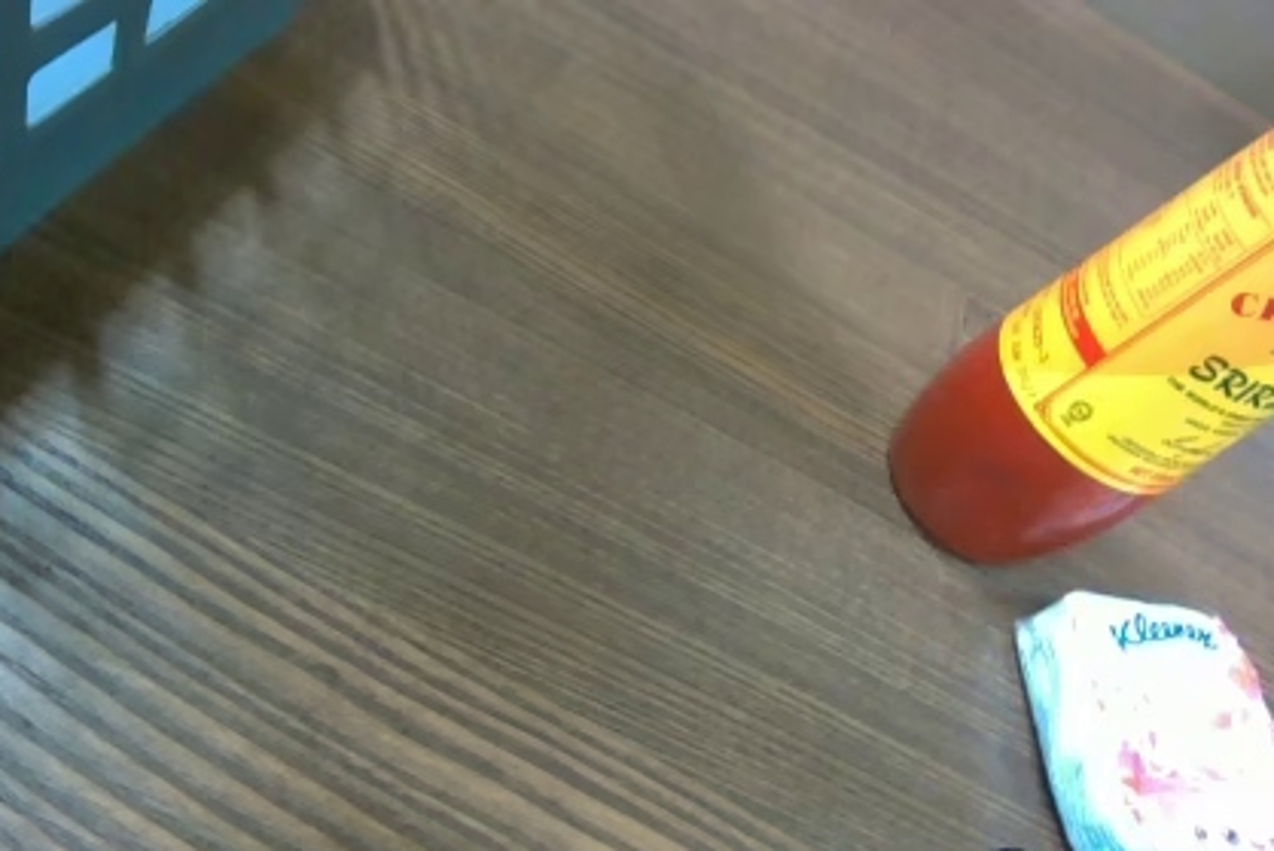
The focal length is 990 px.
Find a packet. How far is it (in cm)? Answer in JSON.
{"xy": [1181, 797], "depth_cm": 23.4}
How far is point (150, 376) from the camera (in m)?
0.23
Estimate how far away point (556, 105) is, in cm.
32.1
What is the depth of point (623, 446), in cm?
26.2
